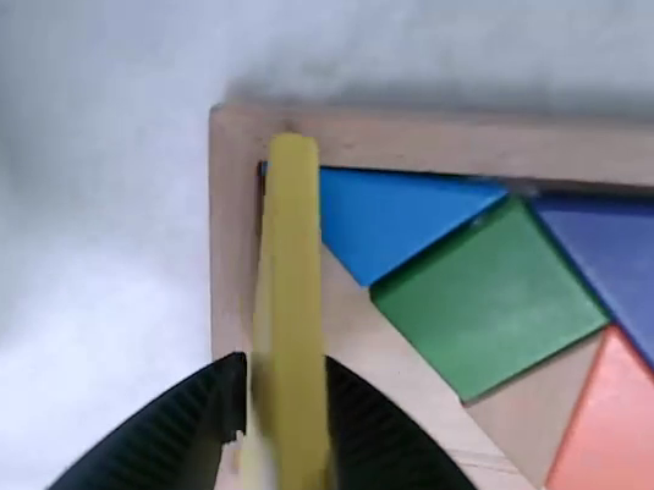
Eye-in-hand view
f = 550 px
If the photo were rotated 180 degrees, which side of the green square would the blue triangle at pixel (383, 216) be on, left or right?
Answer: Right.
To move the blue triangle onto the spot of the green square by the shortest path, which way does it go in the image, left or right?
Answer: Right.
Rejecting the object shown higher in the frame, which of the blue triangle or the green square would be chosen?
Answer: The green square.
